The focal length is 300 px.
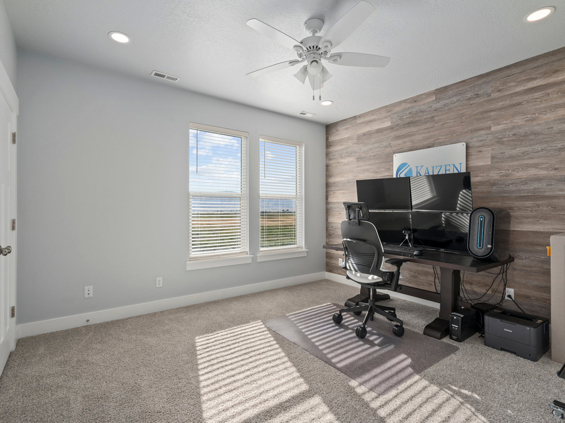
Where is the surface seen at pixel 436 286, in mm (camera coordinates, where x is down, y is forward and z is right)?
(939, 3769, 1921)

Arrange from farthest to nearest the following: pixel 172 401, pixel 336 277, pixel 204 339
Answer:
1. pixel 336 277
2. pixel 204 339
3. pixel 172 401

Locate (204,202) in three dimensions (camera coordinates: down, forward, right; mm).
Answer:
(-114, 3963, -1038)

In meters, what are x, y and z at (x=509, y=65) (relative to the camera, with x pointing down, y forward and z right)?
(-1.51, 3.13, 2.35)

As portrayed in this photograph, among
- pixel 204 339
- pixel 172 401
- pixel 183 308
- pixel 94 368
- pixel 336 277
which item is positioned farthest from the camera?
pixel 336 277

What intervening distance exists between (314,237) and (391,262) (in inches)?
83.0

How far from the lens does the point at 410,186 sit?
3719 millimetres

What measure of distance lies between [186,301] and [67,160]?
6.78ft

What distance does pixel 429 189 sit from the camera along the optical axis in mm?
3520

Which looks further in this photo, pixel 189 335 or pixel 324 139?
pixel 324 139

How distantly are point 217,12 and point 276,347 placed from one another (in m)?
2.81

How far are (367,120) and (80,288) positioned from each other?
14.1 feet

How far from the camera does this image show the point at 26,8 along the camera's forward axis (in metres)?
2.24

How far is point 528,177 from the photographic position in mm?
3012

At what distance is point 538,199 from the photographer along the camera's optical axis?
2.95 metres

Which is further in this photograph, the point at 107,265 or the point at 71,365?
the point at 107,265

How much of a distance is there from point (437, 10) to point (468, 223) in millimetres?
2032

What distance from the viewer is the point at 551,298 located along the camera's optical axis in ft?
8.02

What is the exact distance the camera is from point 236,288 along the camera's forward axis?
4.19 meters

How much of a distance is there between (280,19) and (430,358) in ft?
9.88

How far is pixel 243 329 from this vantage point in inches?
121

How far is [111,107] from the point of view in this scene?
10.7 feet
